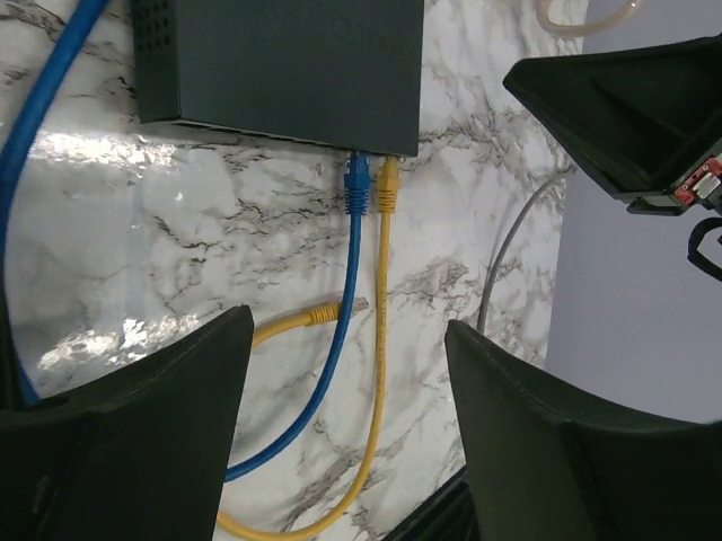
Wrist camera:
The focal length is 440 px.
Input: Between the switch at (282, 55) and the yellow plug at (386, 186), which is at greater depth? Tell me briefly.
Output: The yellow plug, by depth.
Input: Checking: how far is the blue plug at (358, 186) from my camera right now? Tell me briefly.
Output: Its depth is about 23.3 cm.
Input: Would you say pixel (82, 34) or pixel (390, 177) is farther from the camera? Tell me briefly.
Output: Pixel (390, 177) is deeper.
